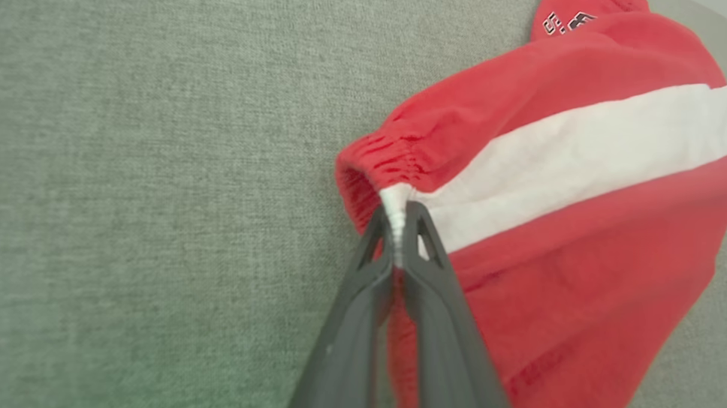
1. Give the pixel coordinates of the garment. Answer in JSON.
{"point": [587, 142]}
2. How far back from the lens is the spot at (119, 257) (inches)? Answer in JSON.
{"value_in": 4.2}
